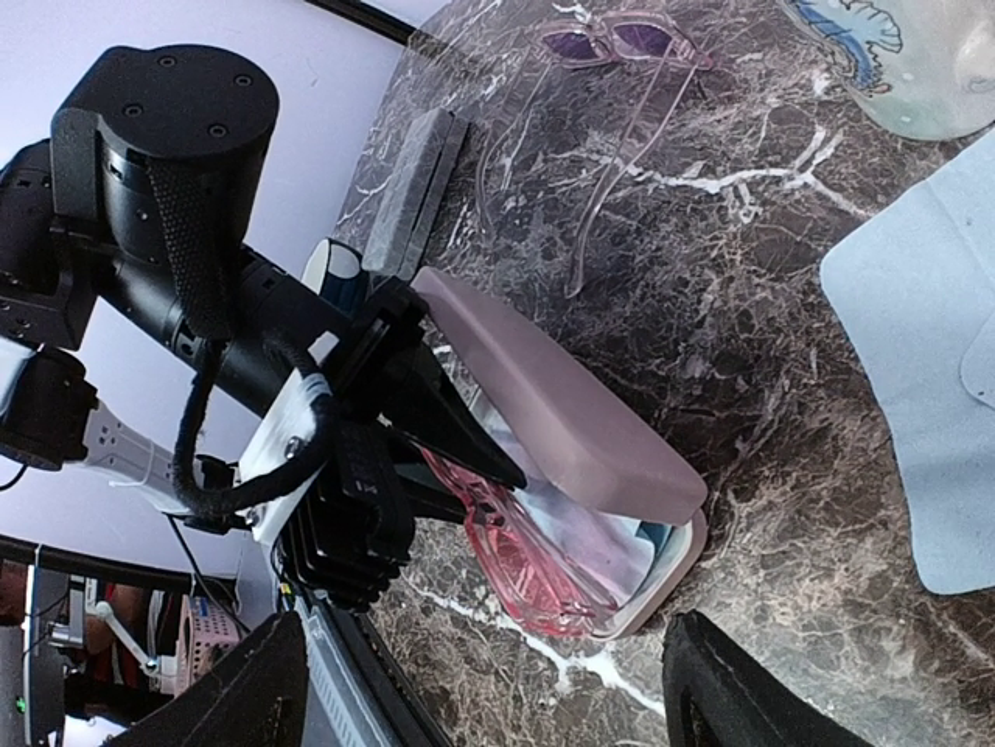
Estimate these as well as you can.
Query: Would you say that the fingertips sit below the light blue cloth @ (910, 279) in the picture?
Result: Yes
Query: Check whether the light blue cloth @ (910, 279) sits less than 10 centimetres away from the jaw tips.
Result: No
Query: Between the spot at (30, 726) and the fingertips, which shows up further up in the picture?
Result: The fingertips
